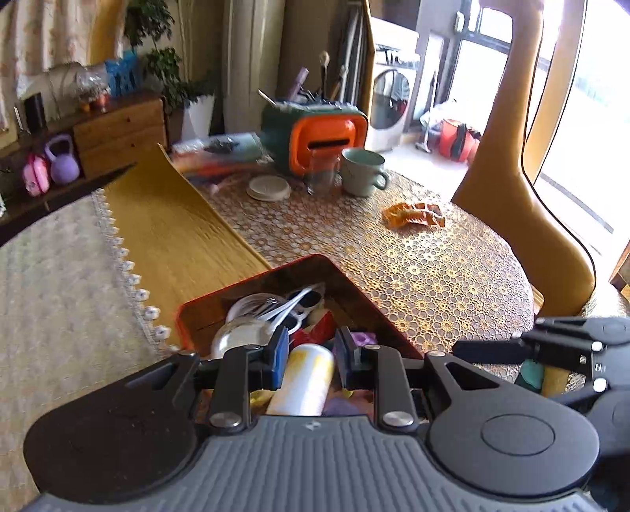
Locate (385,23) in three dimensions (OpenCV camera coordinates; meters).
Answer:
(0.463, -1.498, 1.355)

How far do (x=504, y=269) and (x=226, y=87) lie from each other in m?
1.685

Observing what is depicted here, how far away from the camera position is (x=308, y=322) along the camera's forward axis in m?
0.312

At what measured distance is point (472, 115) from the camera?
7.128ft

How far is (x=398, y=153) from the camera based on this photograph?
7.178 ft

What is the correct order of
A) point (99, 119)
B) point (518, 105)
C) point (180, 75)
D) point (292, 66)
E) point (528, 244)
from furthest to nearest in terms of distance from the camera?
point (292, 66)
point (180, 75)
point (99, 119)
point (528, 244)
point (518, 105)

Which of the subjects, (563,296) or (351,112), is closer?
(351,112)

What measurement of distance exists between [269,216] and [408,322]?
11.23 inches

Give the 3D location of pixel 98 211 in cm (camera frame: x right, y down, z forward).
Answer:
(-42.0, -9.9, 46.2)

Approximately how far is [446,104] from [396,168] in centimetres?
109.2

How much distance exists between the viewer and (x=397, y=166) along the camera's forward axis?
201.0 cm

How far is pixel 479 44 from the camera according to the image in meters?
1.810

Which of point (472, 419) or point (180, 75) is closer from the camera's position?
point (472, 419)

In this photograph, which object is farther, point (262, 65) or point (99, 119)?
point (262, 65)

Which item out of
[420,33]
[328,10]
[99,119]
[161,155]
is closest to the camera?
[161,155]

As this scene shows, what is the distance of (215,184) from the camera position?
55.4 centimetres

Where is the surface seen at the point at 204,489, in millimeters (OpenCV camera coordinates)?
(-19, 40, 38)

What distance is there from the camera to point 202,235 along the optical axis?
1.451 ft

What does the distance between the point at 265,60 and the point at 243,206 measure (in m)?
1.408

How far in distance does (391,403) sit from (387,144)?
7.722 ft

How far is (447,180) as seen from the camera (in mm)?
1966

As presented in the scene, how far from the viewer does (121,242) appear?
0.411m

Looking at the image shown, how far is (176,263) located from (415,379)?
38.3 centimetres
